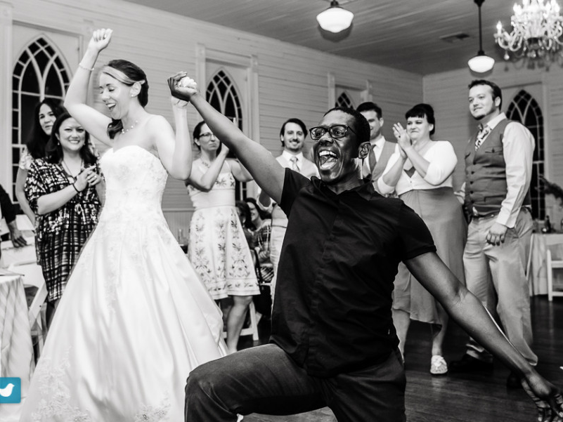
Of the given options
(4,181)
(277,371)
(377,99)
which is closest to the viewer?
(277,371)

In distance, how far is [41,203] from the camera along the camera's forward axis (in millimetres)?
3536

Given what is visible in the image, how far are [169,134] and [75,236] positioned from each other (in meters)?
1.02

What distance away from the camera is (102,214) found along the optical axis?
303 centimetres

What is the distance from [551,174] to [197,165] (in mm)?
8416

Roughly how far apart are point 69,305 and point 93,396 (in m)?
0.42

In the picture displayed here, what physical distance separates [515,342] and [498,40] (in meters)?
4.93

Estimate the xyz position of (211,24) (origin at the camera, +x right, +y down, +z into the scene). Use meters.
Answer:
(-0.99, -2.63, 9.08)

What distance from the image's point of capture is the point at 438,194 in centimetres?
422

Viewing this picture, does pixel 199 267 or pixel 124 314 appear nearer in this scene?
pixel 124 314

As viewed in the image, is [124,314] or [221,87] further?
[221,87]

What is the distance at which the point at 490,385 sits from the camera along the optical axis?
3.95m

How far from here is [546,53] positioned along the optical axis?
1066 cm

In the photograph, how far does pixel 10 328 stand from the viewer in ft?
10.2

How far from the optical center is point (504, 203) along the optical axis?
3.91m

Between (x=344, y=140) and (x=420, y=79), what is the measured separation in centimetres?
1143

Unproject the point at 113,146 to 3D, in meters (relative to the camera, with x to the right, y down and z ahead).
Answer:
(-0.82, -0.31, 3.14)

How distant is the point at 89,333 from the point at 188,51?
6.68m

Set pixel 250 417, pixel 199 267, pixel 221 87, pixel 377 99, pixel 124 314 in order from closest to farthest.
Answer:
pixel 124 314 → pixel 250 417 → pixel 199 267 → pixel 221 87 → pixel 377 99

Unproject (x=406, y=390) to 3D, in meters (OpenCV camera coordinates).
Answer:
(0.74, 1.07, 3.82)

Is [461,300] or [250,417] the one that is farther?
[250,417]

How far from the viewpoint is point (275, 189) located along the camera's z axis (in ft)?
6.88

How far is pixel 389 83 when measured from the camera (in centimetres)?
1211
